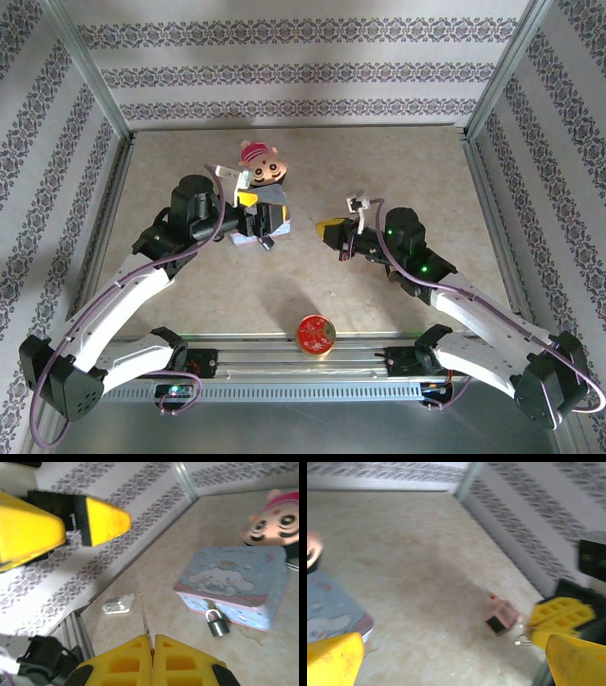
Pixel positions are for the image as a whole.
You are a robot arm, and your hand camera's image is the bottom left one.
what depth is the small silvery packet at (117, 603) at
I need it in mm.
552 millimeters.
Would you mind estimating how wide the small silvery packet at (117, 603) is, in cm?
5.2 centimeters.
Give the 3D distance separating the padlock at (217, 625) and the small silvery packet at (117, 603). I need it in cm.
31.6 centimeters.
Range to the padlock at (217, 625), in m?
0.327 meters.
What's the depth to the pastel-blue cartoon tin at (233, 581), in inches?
12.2 inches.
